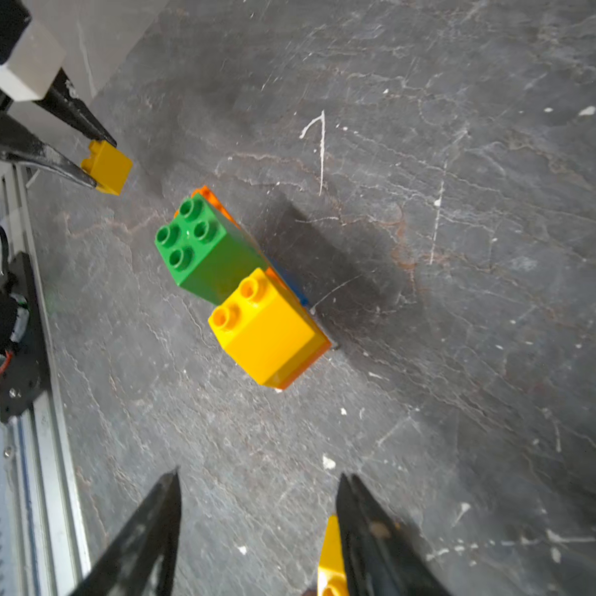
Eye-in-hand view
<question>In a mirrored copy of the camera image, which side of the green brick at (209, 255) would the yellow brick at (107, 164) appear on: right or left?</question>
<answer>right</answer>
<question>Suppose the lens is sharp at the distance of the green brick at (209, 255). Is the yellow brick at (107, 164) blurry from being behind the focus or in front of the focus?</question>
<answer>behind the focus</answer>
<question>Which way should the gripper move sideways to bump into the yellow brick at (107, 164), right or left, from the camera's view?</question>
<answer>left</answer>
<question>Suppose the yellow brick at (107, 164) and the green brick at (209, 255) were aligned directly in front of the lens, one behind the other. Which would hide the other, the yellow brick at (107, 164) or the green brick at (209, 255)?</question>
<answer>the green brick</answer>
